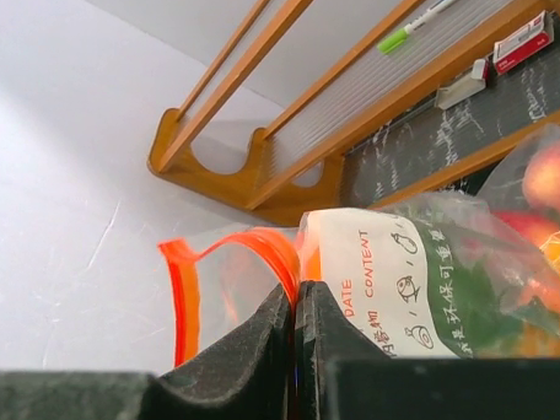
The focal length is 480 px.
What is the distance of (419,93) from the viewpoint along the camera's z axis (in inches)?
18.09

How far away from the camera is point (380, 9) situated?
2.012 feet

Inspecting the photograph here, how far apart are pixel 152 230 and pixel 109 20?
12.49 inches

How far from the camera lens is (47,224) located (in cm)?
62.3

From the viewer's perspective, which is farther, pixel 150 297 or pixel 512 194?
pixel 150 297

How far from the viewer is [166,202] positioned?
70.5 cm

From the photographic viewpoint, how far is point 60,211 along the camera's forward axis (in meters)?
0.63

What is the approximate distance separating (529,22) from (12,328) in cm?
68.8

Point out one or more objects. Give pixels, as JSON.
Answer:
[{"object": "bag", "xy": [421, 275]}]

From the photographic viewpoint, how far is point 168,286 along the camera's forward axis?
67.3 cm

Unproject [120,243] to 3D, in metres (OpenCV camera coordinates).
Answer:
(-0.209, 0.045, 0.659)

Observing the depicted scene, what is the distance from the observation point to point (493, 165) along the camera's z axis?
0.53 metres

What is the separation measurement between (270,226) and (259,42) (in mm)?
371

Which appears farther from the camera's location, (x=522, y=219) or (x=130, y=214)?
(x=130, y=214)

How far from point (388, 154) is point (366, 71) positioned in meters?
0.20

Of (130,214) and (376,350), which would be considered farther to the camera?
(130,214)

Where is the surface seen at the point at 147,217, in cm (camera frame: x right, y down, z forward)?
(-18.1, 1.2, 68.5)

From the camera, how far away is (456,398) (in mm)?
31
